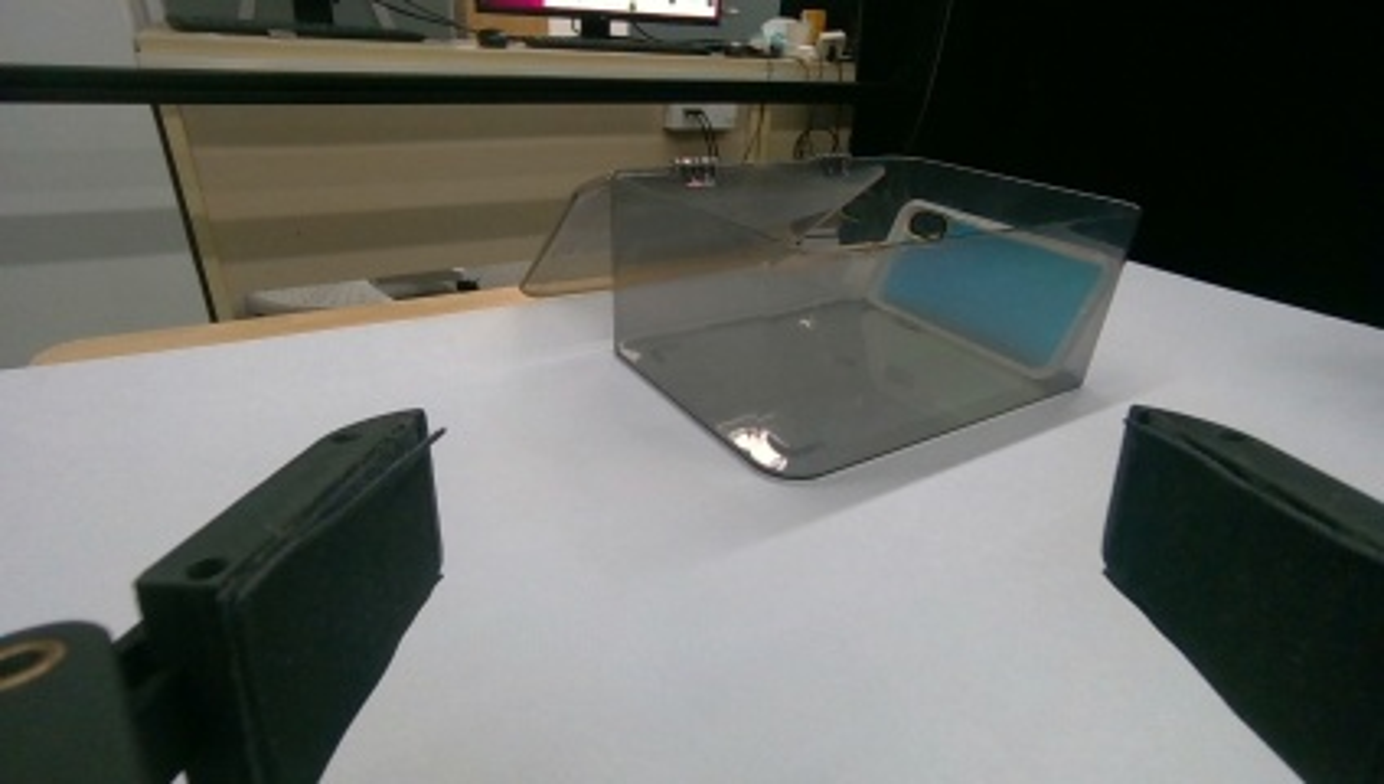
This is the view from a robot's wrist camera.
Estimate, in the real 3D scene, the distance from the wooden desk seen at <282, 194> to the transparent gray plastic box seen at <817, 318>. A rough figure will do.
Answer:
1319 mm
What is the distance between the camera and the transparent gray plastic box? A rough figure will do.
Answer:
258 mm
